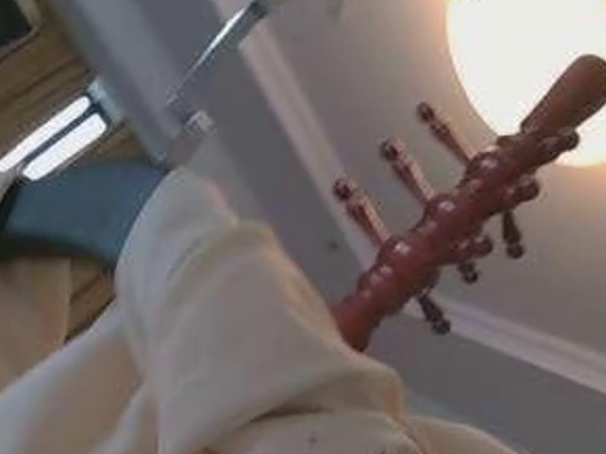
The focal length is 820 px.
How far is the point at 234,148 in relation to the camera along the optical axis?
188.51 inches

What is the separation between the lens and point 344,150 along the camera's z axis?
4.073m

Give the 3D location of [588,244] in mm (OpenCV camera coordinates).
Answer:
(1073, 67, 3034)

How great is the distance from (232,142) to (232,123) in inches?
8.20

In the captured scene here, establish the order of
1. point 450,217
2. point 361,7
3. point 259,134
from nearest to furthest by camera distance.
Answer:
point 450,217 < point 361,7 < point 259,134

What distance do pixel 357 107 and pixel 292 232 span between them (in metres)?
1.291

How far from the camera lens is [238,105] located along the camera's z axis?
171.38 inches

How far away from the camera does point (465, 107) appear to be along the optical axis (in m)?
3.049

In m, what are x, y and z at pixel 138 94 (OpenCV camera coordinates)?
(-0.913, -0.724, 4.745)

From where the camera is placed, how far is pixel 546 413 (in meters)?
3.890

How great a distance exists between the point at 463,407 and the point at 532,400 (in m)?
0.753

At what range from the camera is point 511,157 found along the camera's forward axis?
1.137m

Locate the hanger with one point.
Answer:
(90,211)

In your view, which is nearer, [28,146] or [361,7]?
[361,7]

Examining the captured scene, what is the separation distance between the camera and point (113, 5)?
14.854ft

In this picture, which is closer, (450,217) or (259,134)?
(450,217)

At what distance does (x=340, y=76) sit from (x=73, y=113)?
7.010 ft

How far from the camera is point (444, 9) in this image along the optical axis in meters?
2.817
